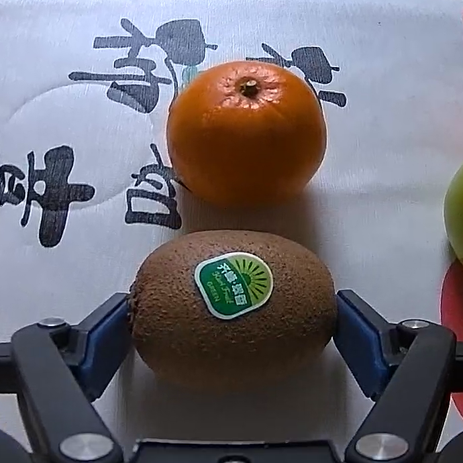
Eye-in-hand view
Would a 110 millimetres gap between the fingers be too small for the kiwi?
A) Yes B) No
B
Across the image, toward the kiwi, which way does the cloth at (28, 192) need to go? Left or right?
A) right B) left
A
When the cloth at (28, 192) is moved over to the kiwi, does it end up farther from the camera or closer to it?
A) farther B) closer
B
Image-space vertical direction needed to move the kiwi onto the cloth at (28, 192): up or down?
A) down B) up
B
